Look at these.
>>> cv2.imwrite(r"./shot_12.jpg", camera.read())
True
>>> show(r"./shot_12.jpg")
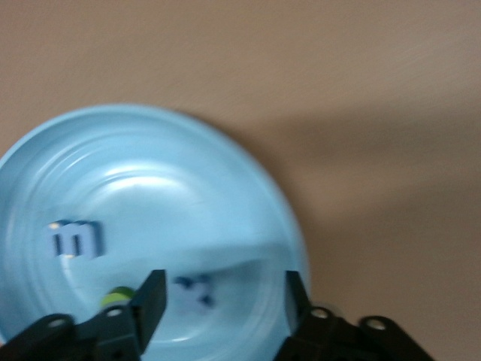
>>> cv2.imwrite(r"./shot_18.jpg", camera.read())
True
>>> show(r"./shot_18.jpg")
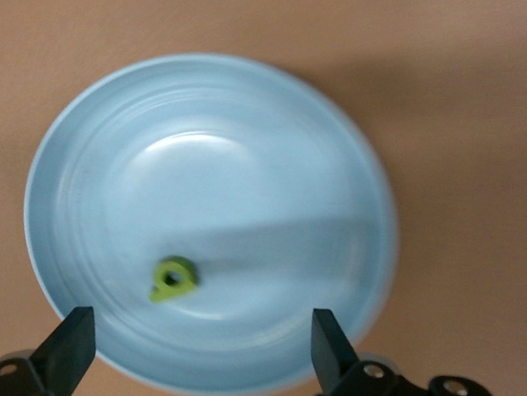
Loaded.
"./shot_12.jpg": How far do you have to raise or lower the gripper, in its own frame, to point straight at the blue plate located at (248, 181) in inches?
up by 2.5in
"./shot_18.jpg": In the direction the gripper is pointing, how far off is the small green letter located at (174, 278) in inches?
roughly 2.5in
